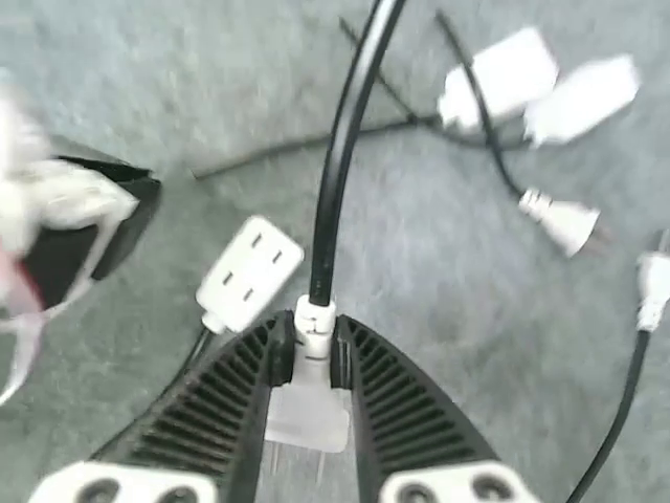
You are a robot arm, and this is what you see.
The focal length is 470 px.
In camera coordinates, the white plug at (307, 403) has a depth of 0.134 m.
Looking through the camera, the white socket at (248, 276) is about 0.218 m away.
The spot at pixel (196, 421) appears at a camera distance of 0.087 m.
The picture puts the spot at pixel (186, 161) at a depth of 0.242 m.
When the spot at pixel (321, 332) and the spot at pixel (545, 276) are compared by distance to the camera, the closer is the spot at pixel (321, 332).
